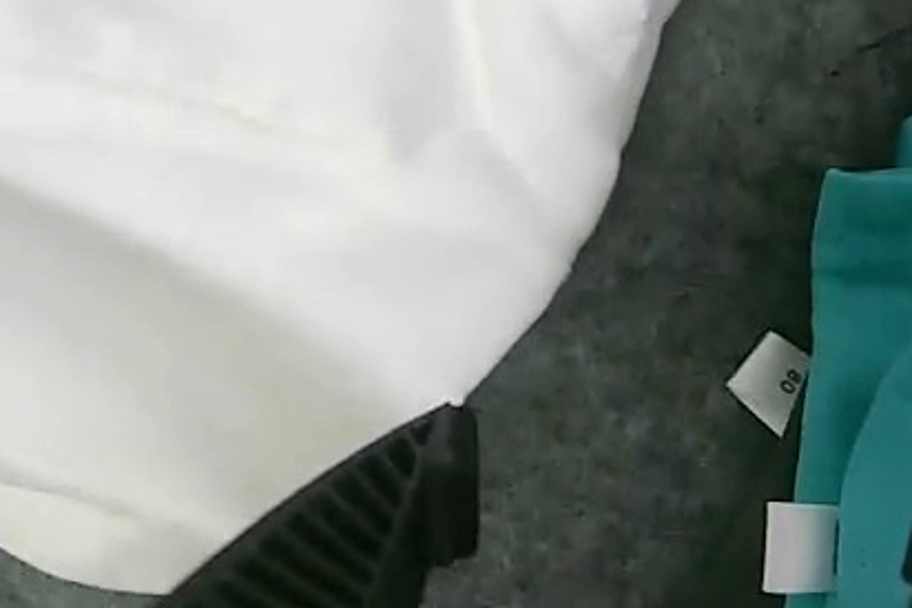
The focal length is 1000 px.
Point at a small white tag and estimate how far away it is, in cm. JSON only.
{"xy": [769, 381], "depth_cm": 19.1}
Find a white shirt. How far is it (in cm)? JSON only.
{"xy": [237, 56], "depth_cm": 16.8}
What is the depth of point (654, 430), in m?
0.19
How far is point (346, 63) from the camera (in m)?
0.17
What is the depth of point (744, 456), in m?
0.20
